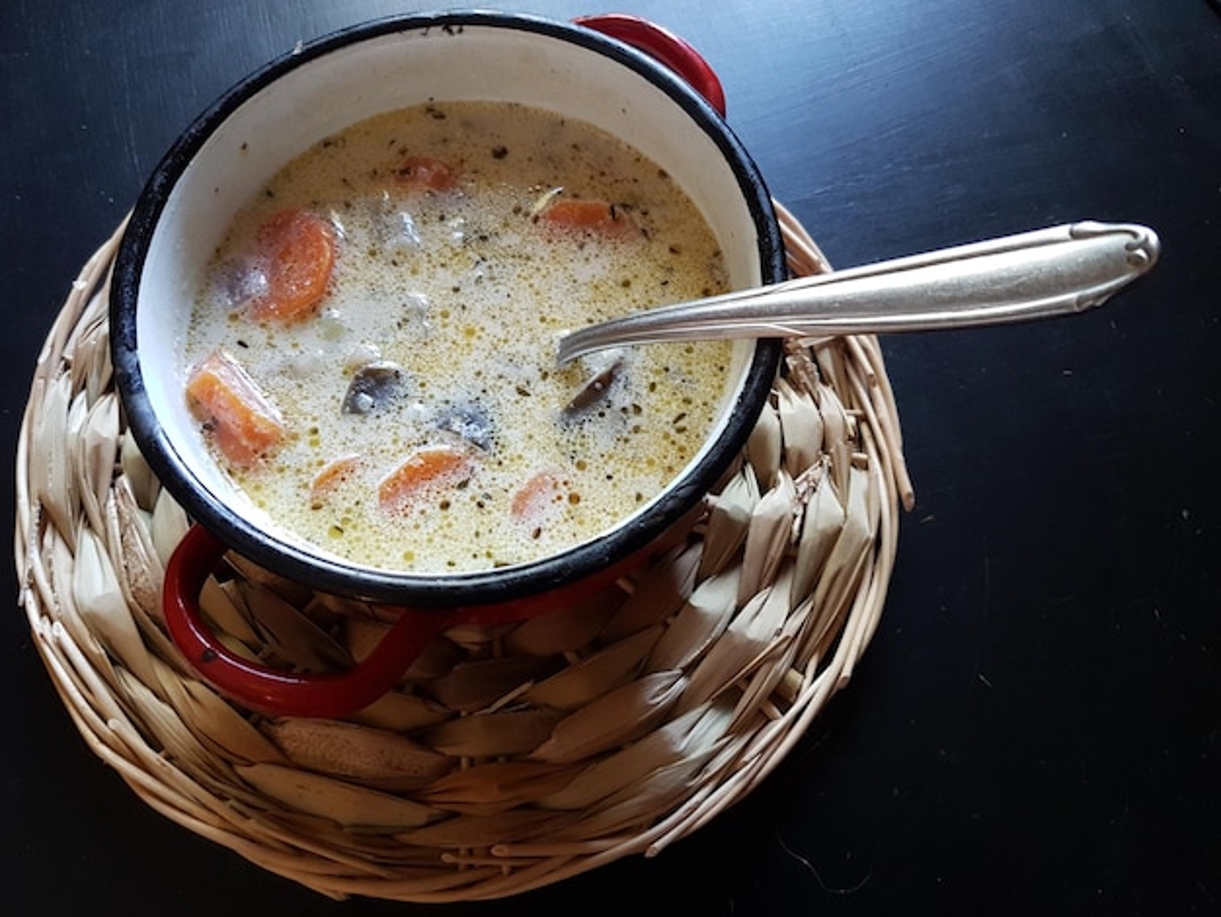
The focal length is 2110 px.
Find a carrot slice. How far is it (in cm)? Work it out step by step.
Position in the image: (235, 410)
Edges: (203, 361), (264, 455)
Apparent size = √((264 − 203)² + (455 − 361)²) = 112 px
Actual size ≈ 2.8 cm
Depth = focal length × actual size / apparent size = 2110 × 2.8 / 112 = 52.8 cm
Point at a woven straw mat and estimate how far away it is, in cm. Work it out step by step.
Position in the image: (476, 699)
Edges: (47, 668), (874, 629)
Apparent size = √((874 − 47)² + (668 − 629)²) = 828 px
Actual size ≈ 20.9 cm
Depth = focal length × actual size / apparent size = 2110 × 20.9 / 828 = 53.3 cm
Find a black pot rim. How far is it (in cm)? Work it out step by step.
Position in the image: (402, 580)
Edges: (121, 387), (783, 276)
Apparent size = √((783 − 121)² + (387 − 276)²) = 671 px
Actual size ≈ 15.1 cm
Depth = focal length × actual size / apparent size = 2110 × 15.1 / 671 = 47.5 cm
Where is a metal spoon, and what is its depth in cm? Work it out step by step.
Position in the image: (907, 293)
Edges: (562, 346), (1159, 246)
Apparent size = √((1159 − 562)² + (346 − 246)²) = 605 px
Actual size ≈ 13.5 cm
Depth = focal length × actual size / apparent size = 2110 × 13.5 / 605 = 47.1 cm
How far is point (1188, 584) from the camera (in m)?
0.584
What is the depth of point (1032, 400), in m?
0.610
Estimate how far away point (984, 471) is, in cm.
60.0
